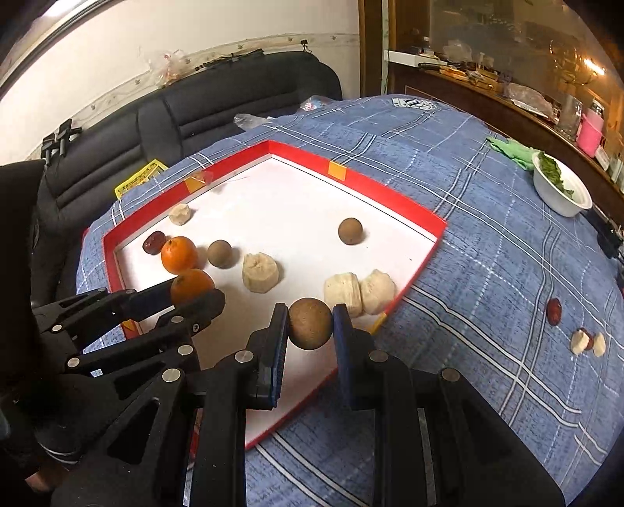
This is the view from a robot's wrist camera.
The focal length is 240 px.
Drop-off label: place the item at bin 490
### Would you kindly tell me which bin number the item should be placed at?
Bin 490

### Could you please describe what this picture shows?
A black gripper holds a round brown item over a white board with a red border, which has other small food-like items on it and rests on a table covered with a blue checked cloth.

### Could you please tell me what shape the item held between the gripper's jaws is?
Round, like a ball

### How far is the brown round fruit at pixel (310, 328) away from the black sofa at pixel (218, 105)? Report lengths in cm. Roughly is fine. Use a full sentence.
The brown round fruit at pixel (310, 328) and the black sofa at pixel (218, 105) sit about 114 cm from each other.

